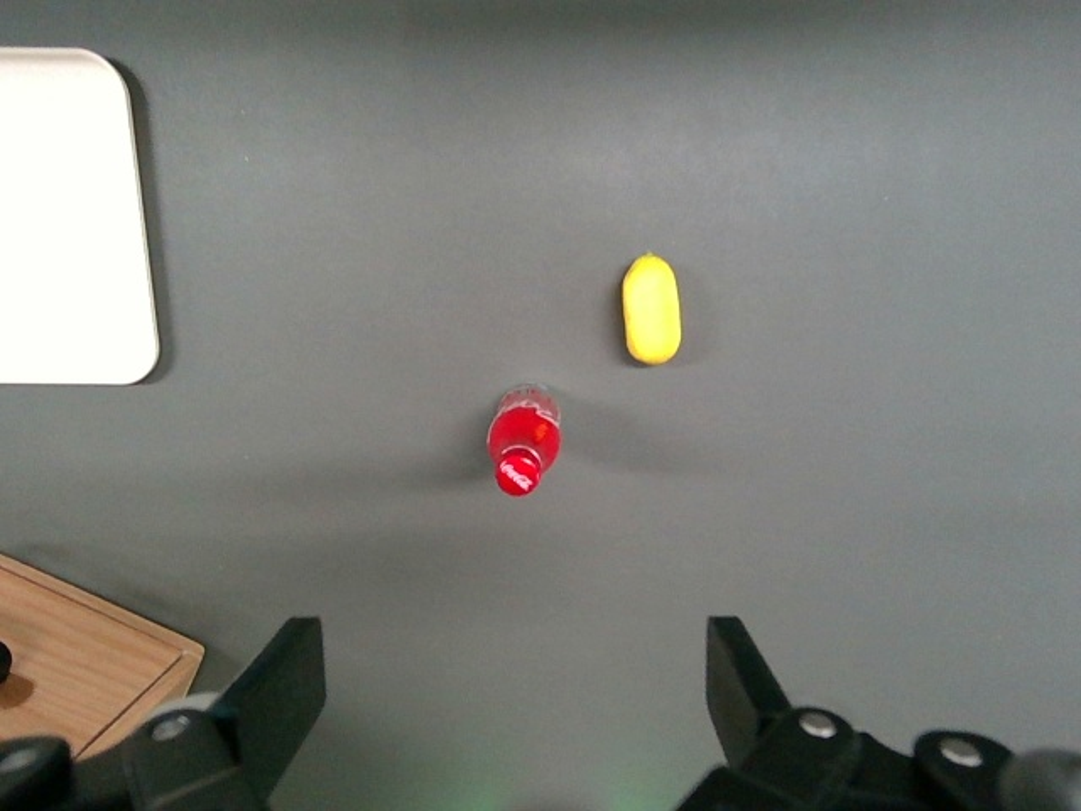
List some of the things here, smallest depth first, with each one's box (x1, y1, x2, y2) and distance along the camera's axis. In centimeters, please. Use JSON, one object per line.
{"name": "red soda bottle", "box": [488, 384, 561, 497], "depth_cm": 44.0}
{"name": "white tray", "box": [0, 49, 159, 385], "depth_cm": 55.5}

